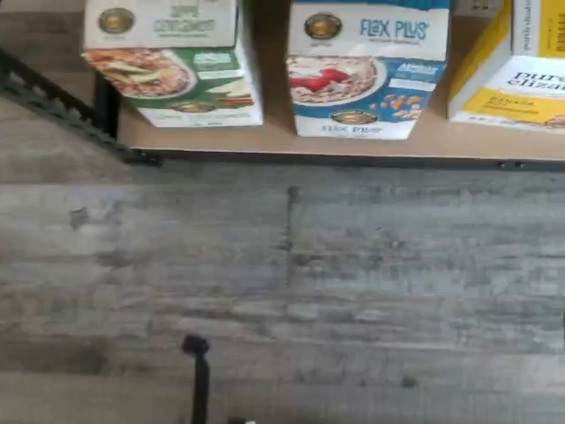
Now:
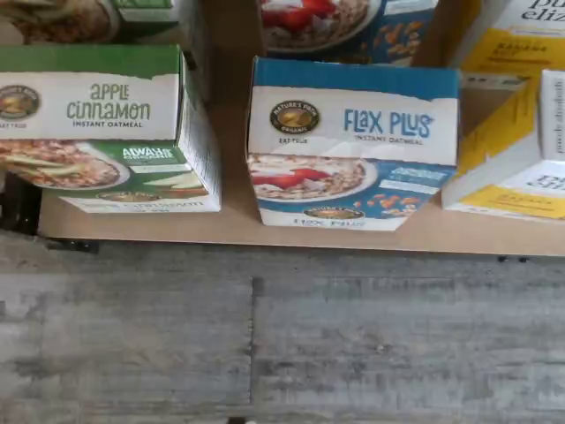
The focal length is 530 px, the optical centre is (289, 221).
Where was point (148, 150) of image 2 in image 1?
[213, 55]
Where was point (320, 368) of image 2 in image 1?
[344, 261]
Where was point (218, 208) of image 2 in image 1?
[261, 122]
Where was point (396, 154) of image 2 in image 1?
[400, 52]
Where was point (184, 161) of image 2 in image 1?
[238, 67]
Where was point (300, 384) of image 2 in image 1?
[328, 273]
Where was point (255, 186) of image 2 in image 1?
[292, 90]
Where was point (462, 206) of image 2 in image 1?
[463, 115]
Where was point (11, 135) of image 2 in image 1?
[114, 45]
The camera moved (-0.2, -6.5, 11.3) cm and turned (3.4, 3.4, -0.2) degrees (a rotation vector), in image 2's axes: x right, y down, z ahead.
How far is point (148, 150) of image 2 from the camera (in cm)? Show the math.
Match in image 1: (213, 55)
Lens distortion: small
Corrected for the turn = (213, 55) rotated by (-3.4, -3.4, 0.2) degrees = (183, 87)
Disparity in y = 87 - 150 = -63 px
Pixels from centre = 87 - 221 = -134 px
Depth = (focal length × move down - pixels from centre × move ahead) / disparity = (530 × (-6.5) - (-134) × 11.3) / (-63) = (-3445 - (-1514.2)) / (-63) = -1930.8 / (-63) = 30.6 cm
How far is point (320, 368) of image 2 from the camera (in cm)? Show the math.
Match in image 1: (344, 261)
Lens distortion: small
Corrected for the turn = (344, 261) rotated by (-3.4, -3.4, 0.2) degrees = (312, 293)
Disparity in y = 293 - 368 = -75 px
Pixels from centre = 293 - 221 = 72 px
Depth = (focal length × move down - pixels from centre × move ahead) / disparity = (530 × (-6.5) - 72 × 11.3) / (-75) = (-3445 - 813.6) / (-75) = -4258.6 / (-75) = 56.8 cm
